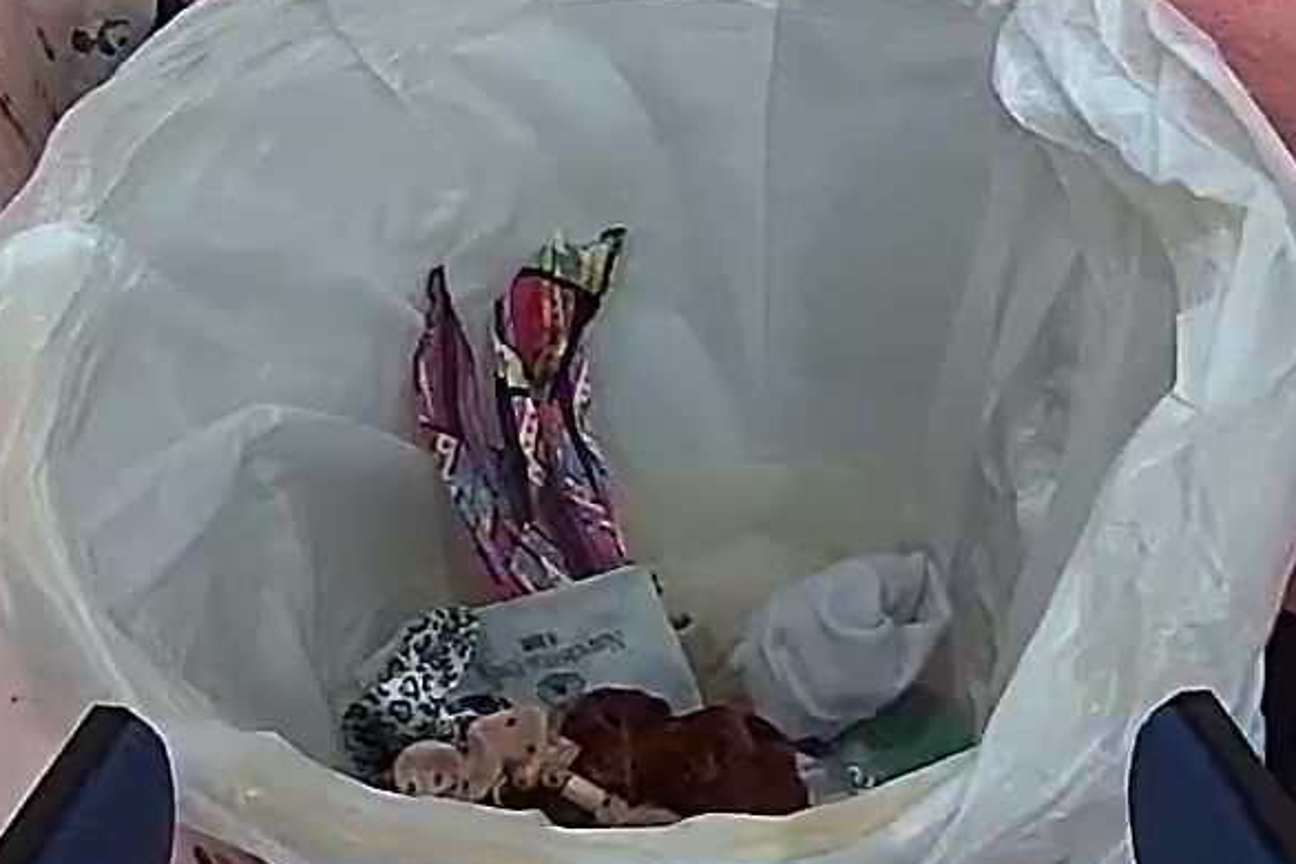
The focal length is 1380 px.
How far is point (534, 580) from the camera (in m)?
0.389
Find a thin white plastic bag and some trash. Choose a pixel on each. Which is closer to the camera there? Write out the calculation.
Thin white plastic bag: at (983, 279), depth ≈ 33.5 cm
Trash: at (861, 628), depth ≈ 37.7 cm
Compare the depths: 33.5 < 37.7
Closer: thin white plastic bag
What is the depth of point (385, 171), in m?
0.352
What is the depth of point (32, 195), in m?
0.262
